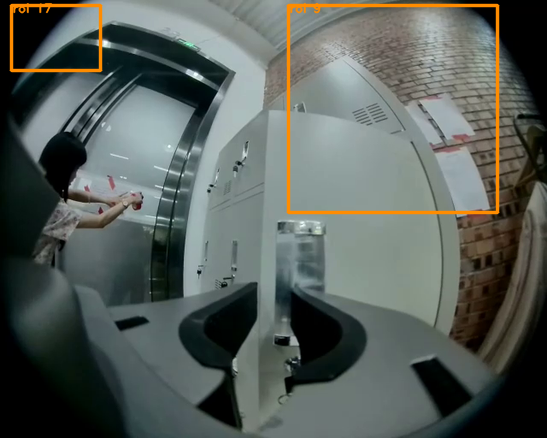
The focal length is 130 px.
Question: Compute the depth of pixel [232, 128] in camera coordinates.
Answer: approximately 1001 mm

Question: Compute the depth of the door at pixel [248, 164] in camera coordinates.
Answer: approximately 493 mm

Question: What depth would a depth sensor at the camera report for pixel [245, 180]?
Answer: approximately 479 mm

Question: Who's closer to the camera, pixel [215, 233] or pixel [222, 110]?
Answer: pixel [215, 233]

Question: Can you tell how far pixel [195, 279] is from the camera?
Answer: approximately 609 mm

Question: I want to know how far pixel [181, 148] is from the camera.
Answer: approximately 836 mm

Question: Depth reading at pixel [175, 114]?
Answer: approximately 802 mm

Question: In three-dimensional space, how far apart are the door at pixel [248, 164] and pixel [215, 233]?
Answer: approximately 344 mm

